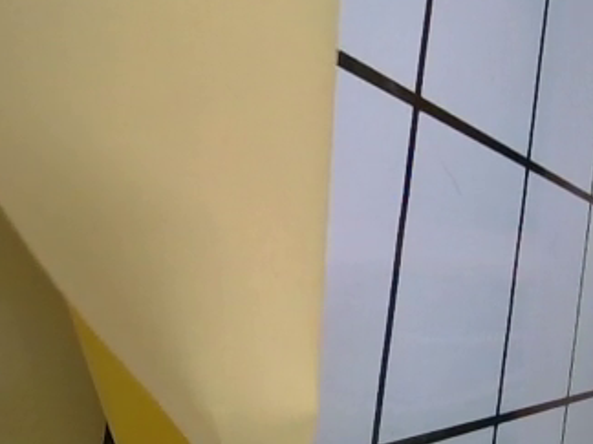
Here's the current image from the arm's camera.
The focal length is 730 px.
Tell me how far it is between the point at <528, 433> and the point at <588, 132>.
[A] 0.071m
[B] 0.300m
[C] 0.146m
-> C
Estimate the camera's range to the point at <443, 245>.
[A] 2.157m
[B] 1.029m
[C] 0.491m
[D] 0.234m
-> D
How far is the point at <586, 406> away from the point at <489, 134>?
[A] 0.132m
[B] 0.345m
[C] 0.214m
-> C
